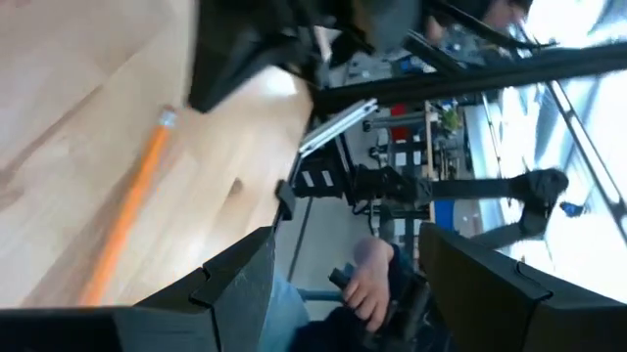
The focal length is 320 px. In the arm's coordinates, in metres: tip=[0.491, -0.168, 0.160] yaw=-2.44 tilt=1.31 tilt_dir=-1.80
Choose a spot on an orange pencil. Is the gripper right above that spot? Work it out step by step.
Orange pencil: at (94, 291)
Spot straight below the gripper: (41, 244)
Error right in the image ≈ 0.033 m
Error up in the image ≈ -0.025 m
Image right, in the arm's axes = (cos(yaw), sin(yaw)) = (cos(-2.44), sin(-2.44)) = (-0.764, -0.645)
Image up, in the arm's axes = (-sin(yaw), cos(yaw)) = (0.645, -0.764)
Move = error right * image right + error up * image up = 0.033 * (-0.764, -0.645) + (-0.025) * (0.645, -0.764) = (-0.041, -0.002) m
Goal = tip + move = (0.491, -0.168) + (-0.041, -0.002) = (0.450, -0.170) m
Distance to move = sqrt((-0.041)^2 + (-0.002)^2) = 0.041 m
Lined up (within 0.02 m)? 0.041 >= 0.02, so no
